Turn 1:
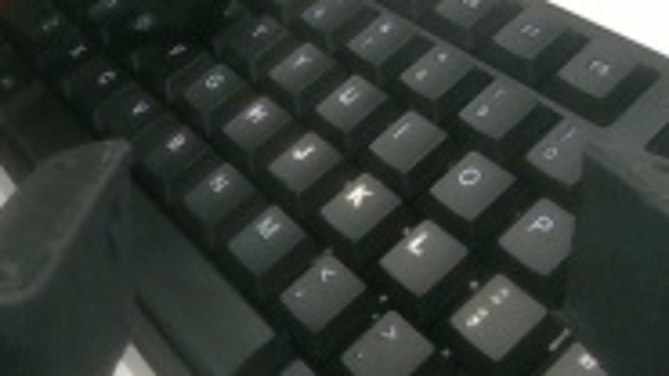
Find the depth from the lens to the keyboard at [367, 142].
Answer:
185 millimetres
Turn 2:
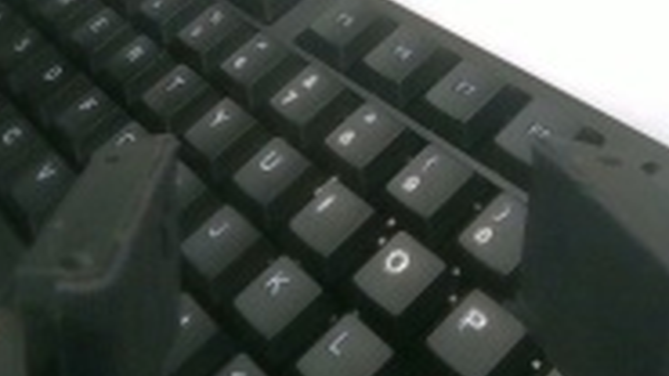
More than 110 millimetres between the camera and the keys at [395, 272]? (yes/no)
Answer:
Yes
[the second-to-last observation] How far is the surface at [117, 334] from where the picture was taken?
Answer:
91 millimetres
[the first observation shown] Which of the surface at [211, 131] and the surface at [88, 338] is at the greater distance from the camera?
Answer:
The surface at [211, 131]
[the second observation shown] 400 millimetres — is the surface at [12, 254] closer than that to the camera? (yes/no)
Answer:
Yes
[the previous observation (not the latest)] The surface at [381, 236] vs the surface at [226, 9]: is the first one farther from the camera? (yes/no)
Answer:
No
